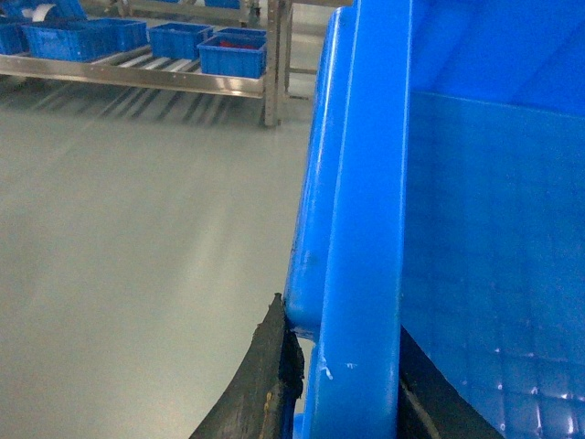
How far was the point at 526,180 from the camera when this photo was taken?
274 millimetres

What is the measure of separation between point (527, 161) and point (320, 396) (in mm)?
285

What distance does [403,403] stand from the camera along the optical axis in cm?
7.7

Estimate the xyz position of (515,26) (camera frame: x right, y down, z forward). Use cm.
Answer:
(13.8, -13.1, 23.7)

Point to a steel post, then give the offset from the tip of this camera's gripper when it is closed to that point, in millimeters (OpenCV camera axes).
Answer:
(271, 64), offset (-167, -892, 1858)

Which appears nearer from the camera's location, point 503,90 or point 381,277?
point 381,277

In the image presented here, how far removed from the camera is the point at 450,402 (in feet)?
0.219

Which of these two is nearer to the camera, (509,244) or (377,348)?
(377,348)

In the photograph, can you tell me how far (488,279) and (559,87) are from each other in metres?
0.160

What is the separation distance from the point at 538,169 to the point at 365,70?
248 millimetres

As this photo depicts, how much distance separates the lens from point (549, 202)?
0.270m

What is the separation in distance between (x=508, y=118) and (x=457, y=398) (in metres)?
0.288

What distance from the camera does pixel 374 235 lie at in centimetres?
7.5

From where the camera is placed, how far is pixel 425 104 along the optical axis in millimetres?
298

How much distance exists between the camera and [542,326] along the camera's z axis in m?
0.237

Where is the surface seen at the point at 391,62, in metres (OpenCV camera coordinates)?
(0.022, -0.041, 0.092)

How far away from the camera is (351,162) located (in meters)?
0.082
